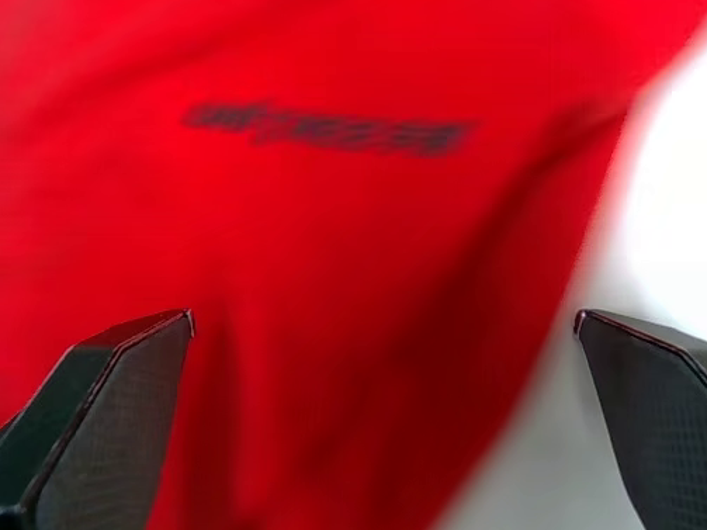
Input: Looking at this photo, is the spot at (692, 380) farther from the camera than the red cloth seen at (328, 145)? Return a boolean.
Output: false
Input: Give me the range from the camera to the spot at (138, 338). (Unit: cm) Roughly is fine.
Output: 8 cm
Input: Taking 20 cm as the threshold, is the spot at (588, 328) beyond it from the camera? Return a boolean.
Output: false
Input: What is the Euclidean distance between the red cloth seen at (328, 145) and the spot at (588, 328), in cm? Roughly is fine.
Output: 6 cm
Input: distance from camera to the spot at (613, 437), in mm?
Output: 87 mm
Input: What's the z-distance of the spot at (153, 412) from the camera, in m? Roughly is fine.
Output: 0.08 m
